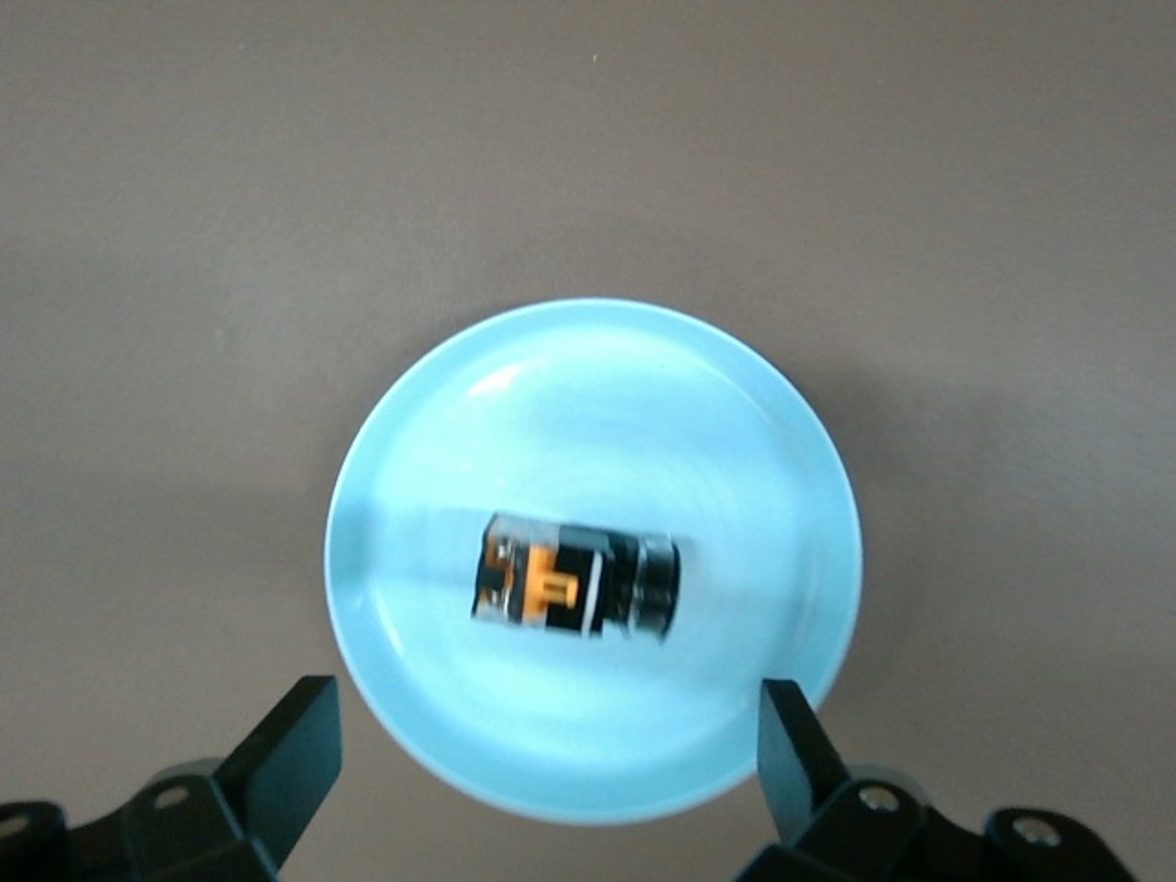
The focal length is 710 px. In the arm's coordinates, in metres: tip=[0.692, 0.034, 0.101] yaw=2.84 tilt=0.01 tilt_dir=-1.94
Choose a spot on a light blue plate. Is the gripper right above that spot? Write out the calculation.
Light blue plate: pixel (607, 394)
Spot straight below the gripper: (562, 623)
Gap right in the picture ≈ 0.016 m
Gap up in the picture ≈ 0.075 m
Picture right, in the arm's axes = (cos(yaw), sin(yaw)) = (cos(2.84), sin(2.84)) = (-0.955, 0.297)
Picture up, in the arm's axes = (-sin(yaw), cos(yaw)) = (-0.297, -0.955)
Move = gap right × picture right + gap up × picture up = 0.016 × (-0.955, 0.297) + 0.075 × (-0.297, -0.955) = (-0.038, -0.067) m
Goal = tip + move = (0.692, 0.034) + (-0.038, -0.067) = (0.654, -0.033) m
Length of the move = √((-0.038)² + (-0.067)²) = 0.077 m
Lined up (within 0.02 m)? 0.077 ≥ 0.02, so no
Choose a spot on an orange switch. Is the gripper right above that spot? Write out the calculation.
Orange switch: pixel (579, 579)
Spot straight below the gripper: (562, 623)
Gap right in the picture ≈ 0.006 m
Gap up in the picture ≈ 0.014 m
Picture right, in the arm's axes = (cos(yaw), sin(yaw)) = (cos(2.84), sin(2.84)) = (-0.955, 0.297)
Picture up, in the arm's axes = (-sin(yaw), cos(yaw)) = (-0.297, -0.955)
Move = gap right × picture right + gap up × picture up = 0.006 × (-0.955, 0.297) + 0.014 × (-0.297, -0.955) = (-0.010, -0.012) m
Goal = tip + move = (0.692, 0.034) + (-0.010, -0.012) = (0.682, 0.022) m
Length of the move = √((-0.010)² + (-0.012)²) = 0.016 m
Lined up (within 0.02 m)? 0.016 < 0.02, so yes
